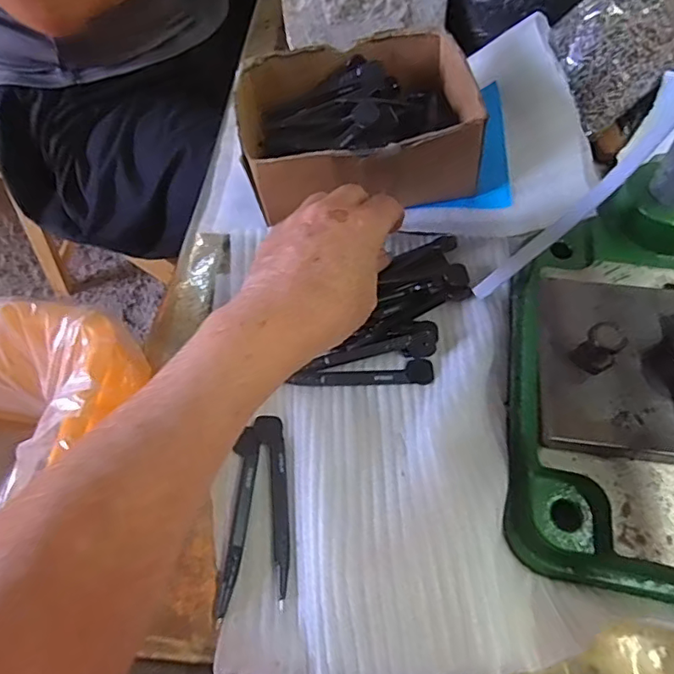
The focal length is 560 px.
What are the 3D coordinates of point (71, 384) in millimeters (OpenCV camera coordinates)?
(-151, 27, 320)

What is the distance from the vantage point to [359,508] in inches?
11.65

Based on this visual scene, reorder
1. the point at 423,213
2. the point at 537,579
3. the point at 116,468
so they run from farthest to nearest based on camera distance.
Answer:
the point at 423,213, the point at 537,579, the point at 116,468

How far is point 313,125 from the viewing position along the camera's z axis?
0.398 meters

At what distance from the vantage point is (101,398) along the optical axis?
0.314m

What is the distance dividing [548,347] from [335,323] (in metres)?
0.123

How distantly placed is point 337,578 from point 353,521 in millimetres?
28

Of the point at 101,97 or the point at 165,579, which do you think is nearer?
the point at 165,579

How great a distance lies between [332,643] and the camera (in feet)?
0.858

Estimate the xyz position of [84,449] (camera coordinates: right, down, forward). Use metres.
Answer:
(-0.094, 0.042, 0.211)

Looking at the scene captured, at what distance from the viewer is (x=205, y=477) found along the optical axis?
0.220 meters

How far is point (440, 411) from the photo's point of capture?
32.0 centimetres

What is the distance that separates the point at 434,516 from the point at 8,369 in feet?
0.922

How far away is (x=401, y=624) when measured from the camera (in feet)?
0.843

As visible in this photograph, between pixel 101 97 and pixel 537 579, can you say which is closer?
pixel 537 579

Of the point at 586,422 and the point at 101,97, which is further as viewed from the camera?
the point at 101,97

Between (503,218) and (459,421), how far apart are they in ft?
0.513

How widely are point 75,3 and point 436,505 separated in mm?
479

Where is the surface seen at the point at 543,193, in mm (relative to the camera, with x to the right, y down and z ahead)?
(145, -101, 383)

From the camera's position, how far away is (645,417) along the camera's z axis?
276 millimetres

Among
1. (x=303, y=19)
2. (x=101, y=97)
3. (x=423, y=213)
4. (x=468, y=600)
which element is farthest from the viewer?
(x=101, y=97)

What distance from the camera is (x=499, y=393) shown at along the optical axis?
1.096 feet

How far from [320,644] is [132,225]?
0.492 meters
